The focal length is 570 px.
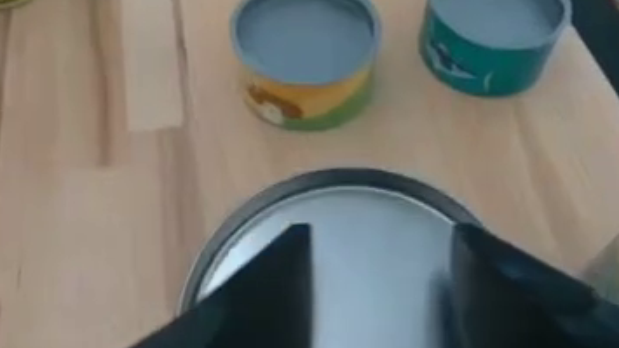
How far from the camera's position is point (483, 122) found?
252 millimetres

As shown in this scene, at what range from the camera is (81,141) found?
0.425 metres

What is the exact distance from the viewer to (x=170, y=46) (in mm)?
474

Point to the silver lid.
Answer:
[367, 265]

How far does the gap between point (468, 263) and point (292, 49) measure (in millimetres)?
160

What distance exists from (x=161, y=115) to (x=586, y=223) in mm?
315

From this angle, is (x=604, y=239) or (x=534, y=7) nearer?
(x=604, y=239)

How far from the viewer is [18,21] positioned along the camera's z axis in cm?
49.1

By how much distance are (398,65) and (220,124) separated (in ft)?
0.292

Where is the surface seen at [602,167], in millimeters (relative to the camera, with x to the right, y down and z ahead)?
(127, -3, 239)

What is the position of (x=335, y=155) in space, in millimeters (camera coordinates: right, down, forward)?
(11, -8, 243)

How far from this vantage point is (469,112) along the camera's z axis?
0.255 m

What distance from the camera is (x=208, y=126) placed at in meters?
0.251

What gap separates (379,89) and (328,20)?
1.58 inches

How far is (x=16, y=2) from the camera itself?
0.495 m

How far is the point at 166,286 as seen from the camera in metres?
0.367

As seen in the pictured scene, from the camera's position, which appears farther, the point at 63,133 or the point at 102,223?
the point at 63,133

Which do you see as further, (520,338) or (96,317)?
(96,317)
